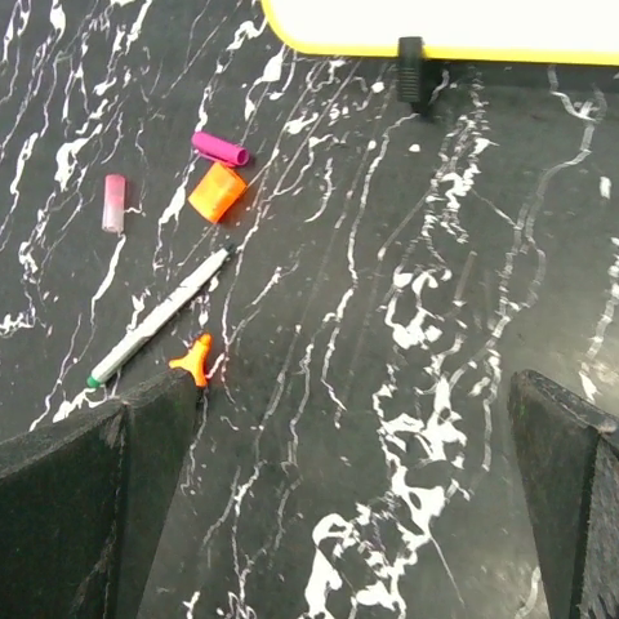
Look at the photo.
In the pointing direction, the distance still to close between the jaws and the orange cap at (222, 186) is 19.7 centimetres.
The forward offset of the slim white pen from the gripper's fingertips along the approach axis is 13.5 centimetres.
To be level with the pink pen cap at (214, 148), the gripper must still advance 22.5 centimetres.
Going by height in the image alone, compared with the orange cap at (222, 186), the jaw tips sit lower.
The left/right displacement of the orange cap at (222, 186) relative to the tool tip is 8.4 centimetres left.
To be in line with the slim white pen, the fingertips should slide 14.1 centimetres left.
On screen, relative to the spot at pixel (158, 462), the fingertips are higher.
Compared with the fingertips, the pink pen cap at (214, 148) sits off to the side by 9.2 centimetres left.
